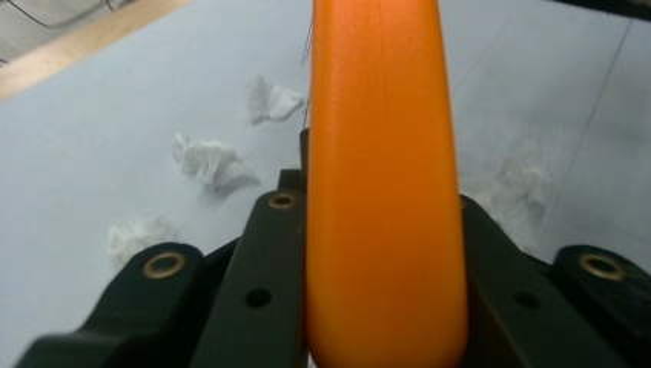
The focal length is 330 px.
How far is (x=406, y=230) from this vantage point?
2.41 inches

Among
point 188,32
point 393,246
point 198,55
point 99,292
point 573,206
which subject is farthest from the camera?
point 188,32

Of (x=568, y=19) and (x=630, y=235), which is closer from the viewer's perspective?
(x=630, y=235)

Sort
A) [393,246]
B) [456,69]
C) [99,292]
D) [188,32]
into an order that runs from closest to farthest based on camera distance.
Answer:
1. [393,246]
2. [99,292]
3. [456,69]
4. [188,32]

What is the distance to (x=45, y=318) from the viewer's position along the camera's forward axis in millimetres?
169

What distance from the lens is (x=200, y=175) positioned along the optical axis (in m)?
0.212

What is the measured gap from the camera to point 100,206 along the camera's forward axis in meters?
0.207

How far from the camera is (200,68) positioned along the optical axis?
28.6 centimetres

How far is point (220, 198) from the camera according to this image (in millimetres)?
206

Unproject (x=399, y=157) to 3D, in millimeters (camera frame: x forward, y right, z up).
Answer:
(65, 15, 5)

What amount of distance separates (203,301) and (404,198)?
0.046m

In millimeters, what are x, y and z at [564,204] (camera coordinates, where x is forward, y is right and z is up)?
(197, 144, -13)

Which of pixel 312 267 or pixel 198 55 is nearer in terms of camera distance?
pixel 312 267

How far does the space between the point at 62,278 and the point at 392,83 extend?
20.7 cm

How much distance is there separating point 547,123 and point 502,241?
0.209 meters

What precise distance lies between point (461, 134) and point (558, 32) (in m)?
0.174

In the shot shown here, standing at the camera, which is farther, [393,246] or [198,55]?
[198,55]

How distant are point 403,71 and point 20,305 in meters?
0.222

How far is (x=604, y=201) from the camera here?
0.198 meters

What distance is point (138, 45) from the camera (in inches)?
12.26

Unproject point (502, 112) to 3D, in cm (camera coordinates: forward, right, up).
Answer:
(24.3, 13.2, 5.2)

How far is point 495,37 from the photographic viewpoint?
302 mm

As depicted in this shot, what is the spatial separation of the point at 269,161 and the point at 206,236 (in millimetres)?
63
